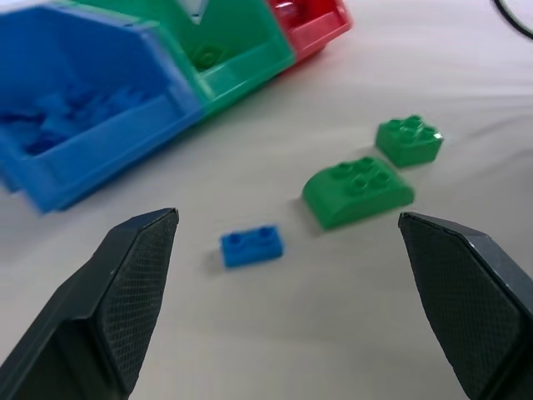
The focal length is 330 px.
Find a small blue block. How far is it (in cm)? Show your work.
Pixel: (251, 245)
Edge pixels: (220, 252), (282, 240)
Span in pixels = √((282 − 220)² + (252 − 240)²) = 63 px
Real span ≈ 3.2 cm
Distance = focal length × real span ÷ span in pixels = 330 × 3.2 ÷ 63 = 16.8 cm
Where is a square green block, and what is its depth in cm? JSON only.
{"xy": [408, 138], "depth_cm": 22.1}
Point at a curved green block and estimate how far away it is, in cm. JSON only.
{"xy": [357, 190], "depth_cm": 18.2}
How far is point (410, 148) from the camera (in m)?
0.221
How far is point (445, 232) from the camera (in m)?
0.079
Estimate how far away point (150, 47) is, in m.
0.216
